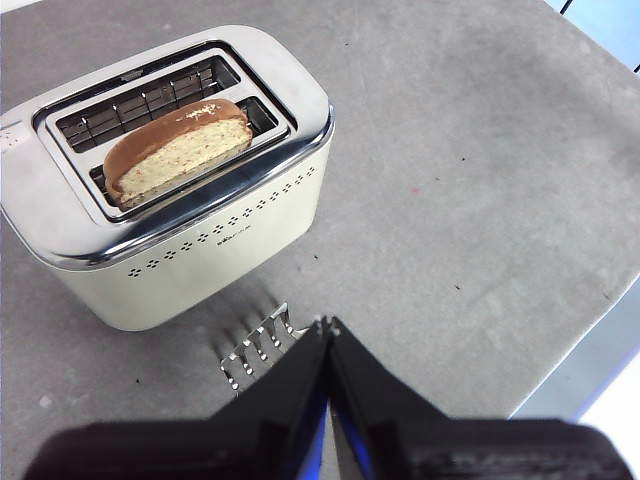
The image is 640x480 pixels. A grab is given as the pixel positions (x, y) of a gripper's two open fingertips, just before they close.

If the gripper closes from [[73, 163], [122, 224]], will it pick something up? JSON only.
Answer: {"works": false, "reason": "slips"}

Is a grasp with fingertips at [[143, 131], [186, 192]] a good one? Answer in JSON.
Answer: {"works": true}

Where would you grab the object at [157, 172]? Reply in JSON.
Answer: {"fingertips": [[102, 154], [153, 208]]}

